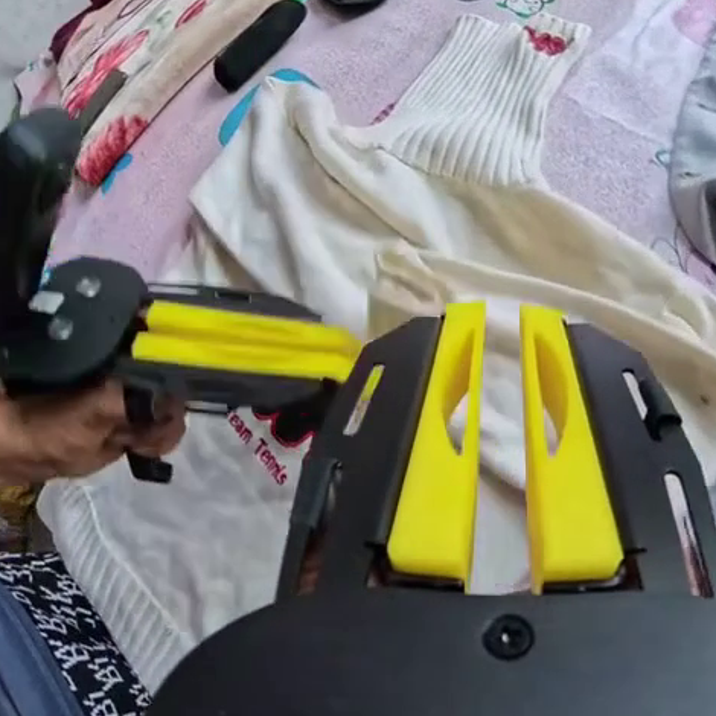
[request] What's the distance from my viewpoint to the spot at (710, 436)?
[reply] 8.9 in
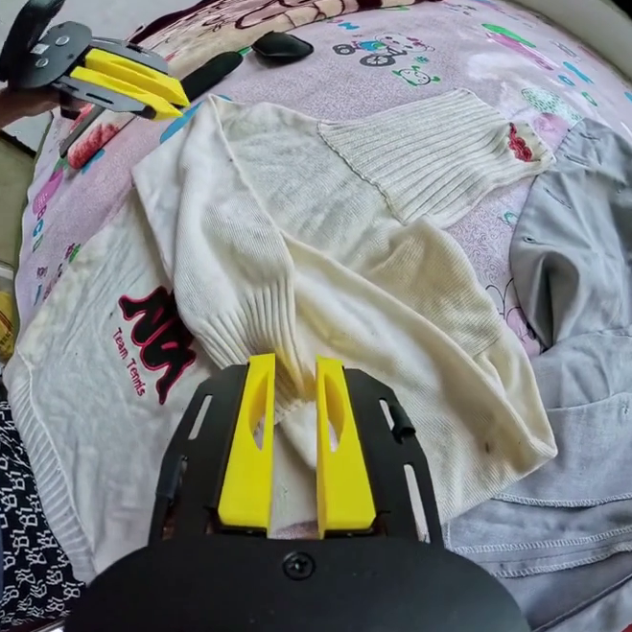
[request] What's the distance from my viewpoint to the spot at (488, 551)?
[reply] 6.2 in
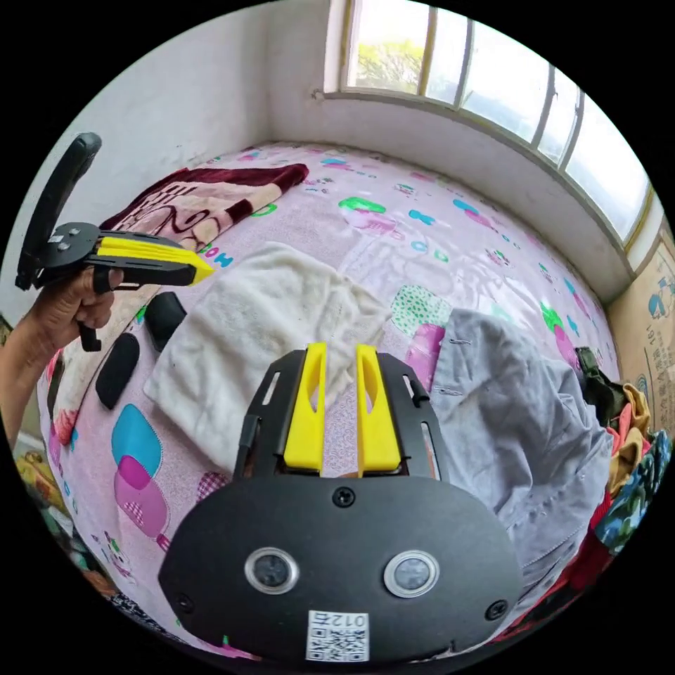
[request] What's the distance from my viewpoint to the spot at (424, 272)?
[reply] 17.8 in
